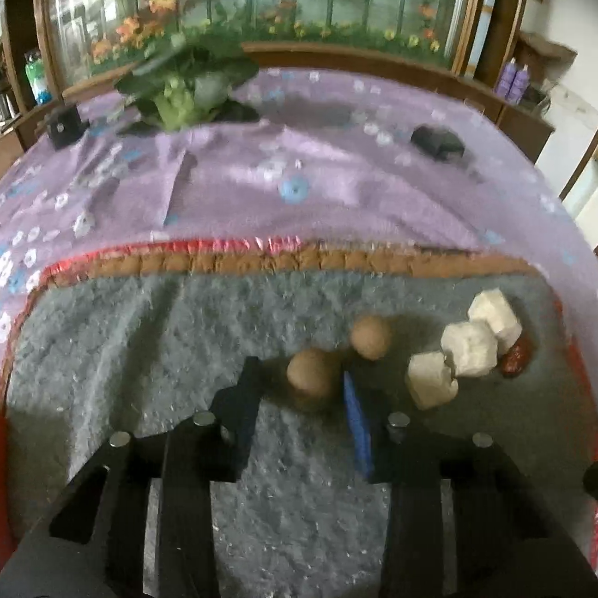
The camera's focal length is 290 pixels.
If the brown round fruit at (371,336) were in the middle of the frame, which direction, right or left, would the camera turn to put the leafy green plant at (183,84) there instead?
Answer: left
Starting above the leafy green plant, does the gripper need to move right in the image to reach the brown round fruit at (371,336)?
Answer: yes
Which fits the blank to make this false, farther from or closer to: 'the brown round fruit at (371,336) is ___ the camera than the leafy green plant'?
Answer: farther from
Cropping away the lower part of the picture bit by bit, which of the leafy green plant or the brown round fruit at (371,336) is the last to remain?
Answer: the leafy green plant
